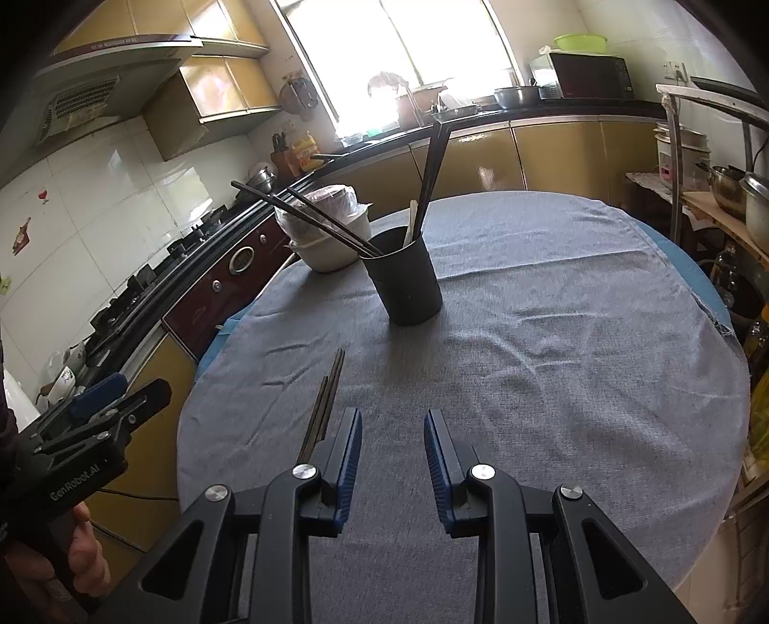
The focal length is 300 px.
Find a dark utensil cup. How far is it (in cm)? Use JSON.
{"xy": [404, 278], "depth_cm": 32.9}
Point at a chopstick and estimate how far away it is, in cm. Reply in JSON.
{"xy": [369, 246], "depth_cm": 35.4}
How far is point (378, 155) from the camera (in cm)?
105.0
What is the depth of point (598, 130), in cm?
75.7
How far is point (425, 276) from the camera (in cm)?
33.9
